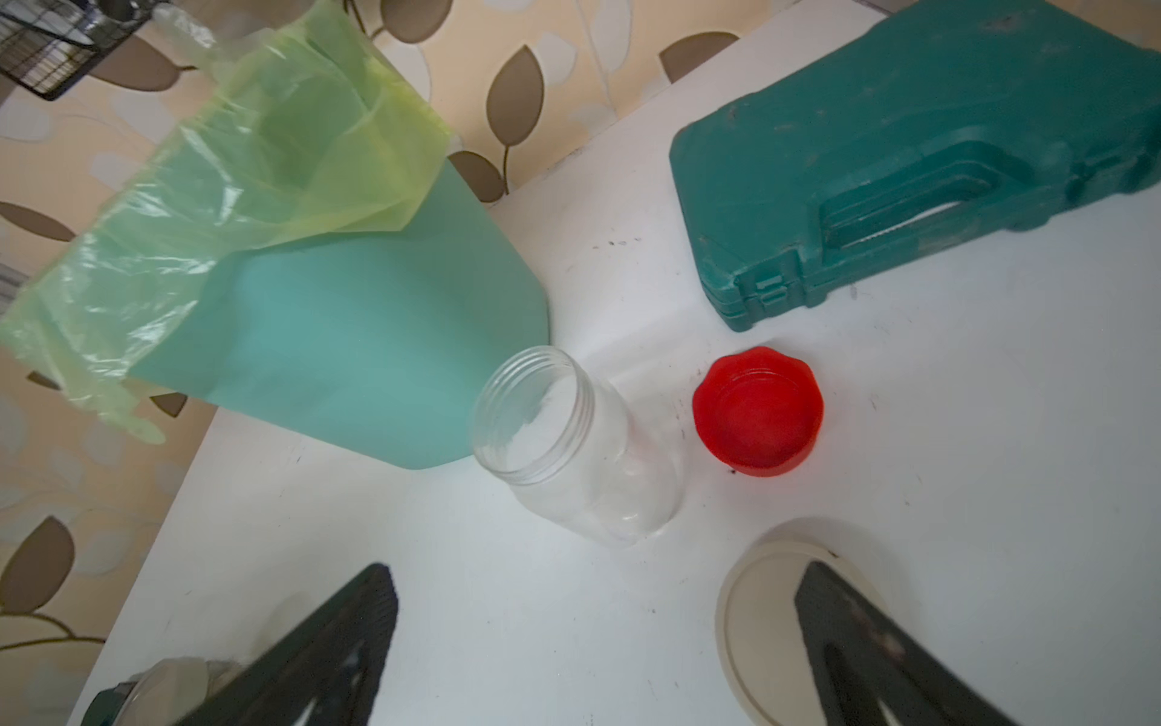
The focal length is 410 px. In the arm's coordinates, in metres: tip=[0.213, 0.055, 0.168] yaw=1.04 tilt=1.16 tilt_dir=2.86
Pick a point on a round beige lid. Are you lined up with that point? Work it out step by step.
Round beige lid: pixel (756, 624)
Spot straight below the gripper: (741, 635)
Error right in the picture ≈ 0.008 m
Error up in the picture ≈ 0.005 m
Picture right, in the arm's axes = (cos(yaw), sin(yaw)) = (cos(1.04), sin(1.04)) = (0.506, 0.862)
Picture up, in the arm's axes = (-sin(yaw), cos(yaw)) = (-0.862, 0.506)
Move = error right × picture right + error up × picture up = 0.008 × (0.506, 0.862) + 0.005 × (-0.862, 0.506) = (0.000, 0.009) m
Goal = tip + move = (0.213, 0.055) + (0.000, 0.009) = (0.213, 0.064) m
Length of the move = √(0.000² + 0.009²) = 0.009 m
Lined up (within 0.02 m)? 0.009 < 0.02, so yes
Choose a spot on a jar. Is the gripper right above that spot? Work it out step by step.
Jar: pixel (558, 437)
Spot straight below the gripper: (741, 635)
Error right in the picture ≈ -0.048 m
Error up in the picture ≈ 0.068 m
Picture right, in the arm's axes = (cos(yaw), sin(yaw)) = (cos(1.04), sin(1.04)) = (0.506, 0.862)
Picture up, in the arm's axes = (-sin(yaw), cos(yaw)) = (-0.862, 0.506)
Move = error right × picture right + error up × picture up = -0.048 × (0.506, 0.862) + 0.068 × (-0.862, 0.506) = (-0.083, -0.007) m
Goal = tip + move = (0.213, 0.055) + (-0.083, -0.007) = (0.130, 0.048) m
Length of the move = √((-0.083)² + (-0.007)²) = 0.083 m
Lined up (within 0.02 m)? 0.083 ≥ 0.02, so no
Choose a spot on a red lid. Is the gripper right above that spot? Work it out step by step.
Red lid: pixel (756, 397)
Spot straight below the gripper: (741, 635)
Error right in the picture ≈ 0.032 m
Error up in the picture ≈ 0.123 m
Picture right, in the arm's axes = (cos(yaw), sin(yaw)) = (cos(1.04), sin(1.04)) = (0.506, 0.862)
Picture up, in the arm's axes = (-sin(yaw), cos(yaw)) = (-0.862, 0.506)
Move = error right × picture right + error up × picture up = 0.032 × (0.506, 0.862) + 0.123 × (-0.862, 0.506) = (-0.090, 0.090) m
Goal = tip + move = (0.213, 0.055) + (-0.090, 0.090) = (0.123, 0.145) m
Length of the move = √((-0.090)² + 0.090²) = 0.127 m
Lined up (within 0.02 m)? 0.127 ≥ 0.02, so no
